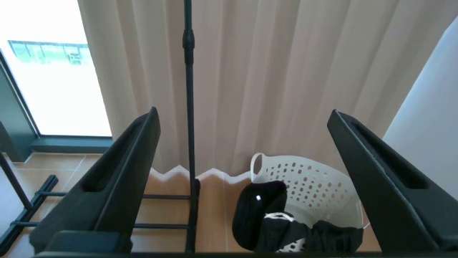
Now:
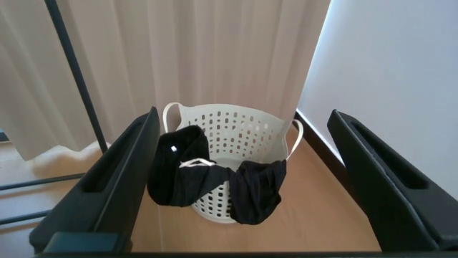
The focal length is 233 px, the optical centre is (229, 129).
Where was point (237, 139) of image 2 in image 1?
[307, 190]
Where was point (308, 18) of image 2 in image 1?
[394, 86]
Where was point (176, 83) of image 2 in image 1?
[257, 128]
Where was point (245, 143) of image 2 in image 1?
[314, 195]
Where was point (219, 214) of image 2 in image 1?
out of view
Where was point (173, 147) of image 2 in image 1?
[258, 197]
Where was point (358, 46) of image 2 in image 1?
[449, 124]
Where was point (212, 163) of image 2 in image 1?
[292, 219]
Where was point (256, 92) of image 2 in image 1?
[328, 144]
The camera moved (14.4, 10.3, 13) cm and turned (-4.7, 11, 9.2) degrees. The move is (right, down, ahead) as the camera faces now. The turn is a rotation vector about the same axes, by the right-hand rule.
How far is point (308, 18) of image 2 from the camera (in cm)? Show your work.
In image 1: (394, 86)
Lens distortion: small
With the camera's turn undone = (394, 86) rotated by (4.7, -11, -9.2) degrees = (328, 51)
Disparity in y = 51 - 18 = 33 px
Pixels from centre = 51 - 129 = -78 px
Depth = (focal length * move down - pixels from centre * move ahead) / disparity = (233 * 10.3 - (-78) * 13) / 33 = (2399.9 - (-1014)) / 33 = 3413.9 / 33 = 103.5 cm
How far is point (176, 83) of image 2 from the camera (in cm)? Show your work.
In image 1: (257, 128)
Lens distortion: small
With the camera's turn undone = (257, 128) rotated by (4.7, -11, -9.2) degrees = (210, 108)
Disparity in x = 210 - 176 = 34 px
Pixels from centre = 210 - 229 = -19 px
Depth = (focal length * move right - pixels from centre * move ahead) / disparity = (233 * 14.4 - (-19) * 13) / 34 = (3355.2 - (-247)) / 34 = 3602.2 / 34 = 105.9 cm
